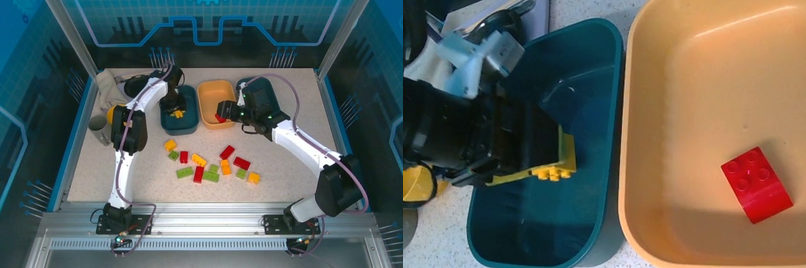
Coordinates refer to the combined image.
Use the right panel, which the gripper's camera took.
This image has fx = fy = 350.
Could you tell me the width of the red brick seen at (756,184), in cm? 3.1 centimetres
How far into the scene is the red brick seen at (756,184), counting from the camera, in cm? 25.2 centimetres
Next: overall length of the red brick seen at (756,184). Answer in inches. 1.9 inches
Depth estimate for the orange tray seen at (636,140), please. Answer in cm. 28.3 centimetres
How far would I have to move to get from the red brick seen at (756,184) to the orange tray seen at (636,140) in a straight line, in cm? 9.7 centimetres
